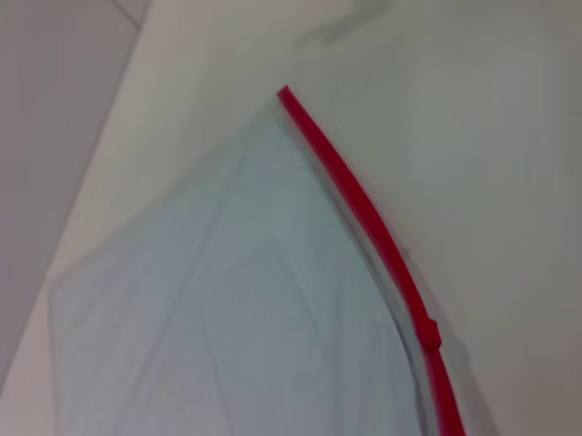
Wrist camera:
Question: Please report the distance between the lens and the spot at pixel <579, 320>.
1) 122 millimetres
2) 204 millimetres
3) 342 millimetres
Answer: 2)

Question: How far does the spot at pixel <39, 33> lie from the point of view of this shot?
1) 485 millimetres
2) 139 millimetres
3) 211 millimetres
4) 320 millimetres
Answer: 1)

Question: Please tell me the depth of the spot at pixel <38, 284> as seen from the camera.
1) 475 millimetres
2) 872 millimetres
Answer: 1)

